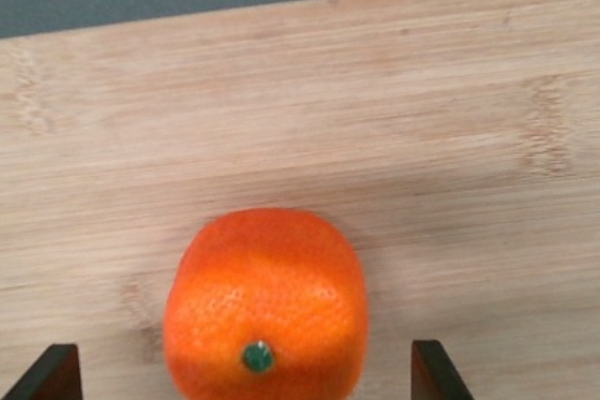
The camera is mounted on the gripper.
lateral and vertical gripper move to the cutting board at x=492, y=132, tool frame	right: 8.5 cm, up: 7.0 cm
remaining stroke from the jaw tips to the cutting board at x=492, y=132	4.5 cm
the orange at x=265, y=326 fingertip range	1.7 cm
